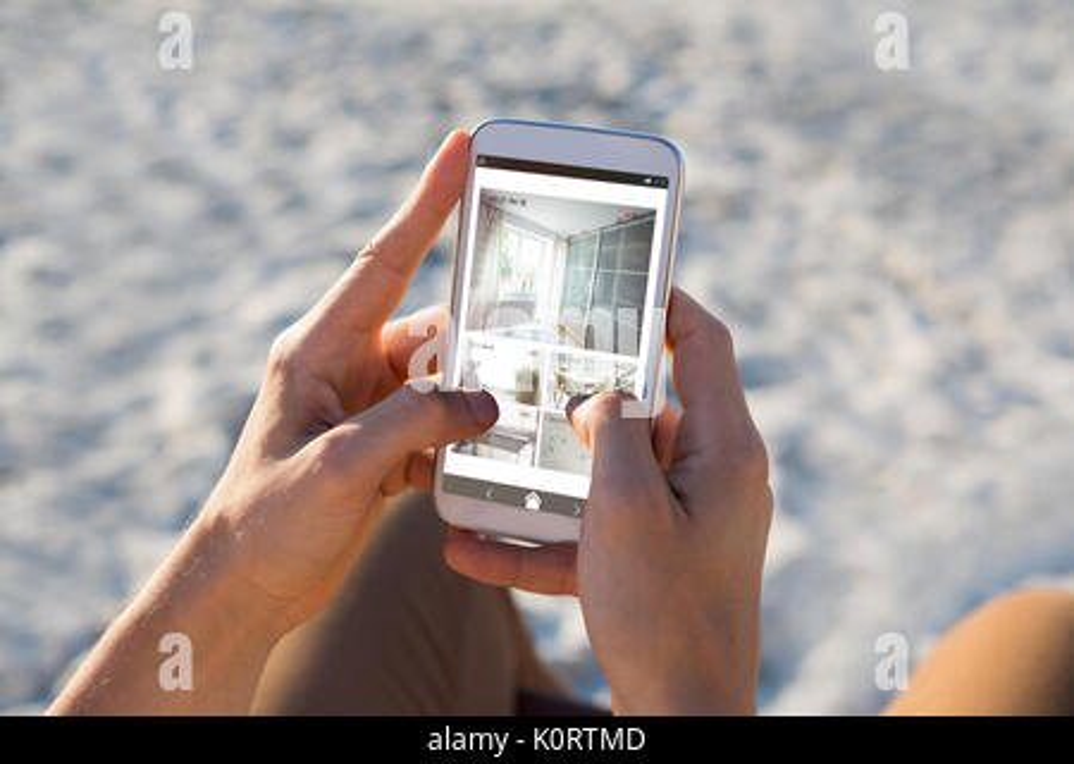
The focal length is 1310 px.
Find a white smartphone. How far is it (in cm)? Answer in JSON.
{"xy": [554, 311], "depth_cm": 42.6}
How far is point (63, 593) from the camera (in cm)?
56.1
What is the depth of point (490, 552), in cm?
42.3
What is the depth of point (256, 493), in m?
0.390
